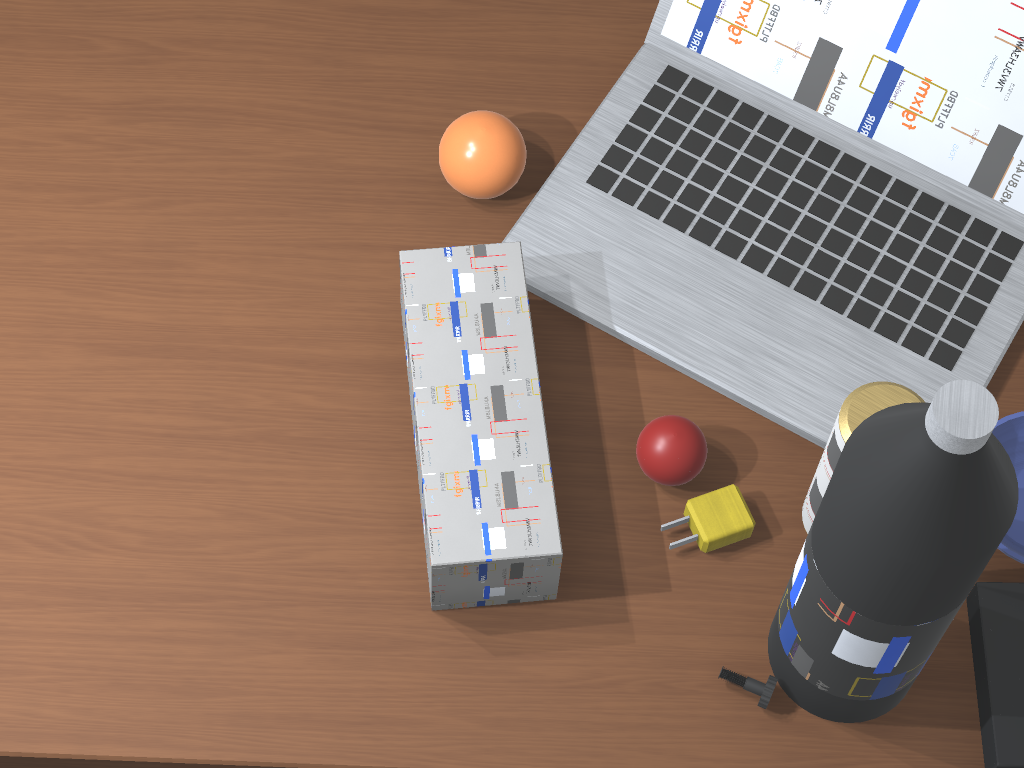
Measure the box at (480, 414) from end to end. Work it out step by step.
Real size ≈ 21.6 cm
Opposite edges: (463, 246), (499, 603)
Apparent size = √((499 − 463)² + (603 − 246)²) = 359 px
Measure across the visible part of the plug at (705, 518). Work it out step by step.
Real size ≈ 3.2 cm
Opposite edges: (697, 497), (716, 548)
Apparent size = √((716 − 697)² + (548 − 497)²) = 54 px
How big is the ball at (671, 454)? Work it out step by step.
Real size ≈ 4.2 cm
Opposite edges: (671, 415), (671, 485)
Apparent size = 485 − 415 = 70 px
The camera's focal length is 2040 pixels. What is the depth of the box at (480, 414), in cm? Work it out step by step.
Depth = focal length × real size / apparent size = 2040 × 21.6 / 359 = 122.7 cm
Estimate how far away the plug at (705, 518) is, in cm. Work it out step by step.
Depth = focal length × real size / apparent size = 2040 × 3.2 / 54 = 120.9 cm
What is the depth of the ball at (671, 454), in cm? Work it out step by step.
Depth = focal length × real size / apparent size = 2040 × 4.2 / 70 = 122.4 cm
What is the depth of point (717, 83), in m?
1.366
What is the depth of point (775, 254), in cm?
130.5
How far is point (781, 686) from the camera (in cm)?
118.0
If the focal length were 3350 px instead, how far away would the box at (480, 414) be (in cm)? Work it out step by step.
Depth = focal length × real size / apparent size = 3350 × 21.6 / 359 = 201.6 cm
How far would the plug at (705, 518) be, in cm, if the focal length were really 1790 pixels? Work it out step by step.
Depth = focal length × real size / apparent size = 1790 × 3.2 / 54 = 106.1 cm
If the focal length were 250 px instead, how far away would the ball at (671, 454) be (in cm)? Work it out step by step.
Depth = focal length × real size / apparent size = 250 × 4.2 / 70 = 15.0 cm
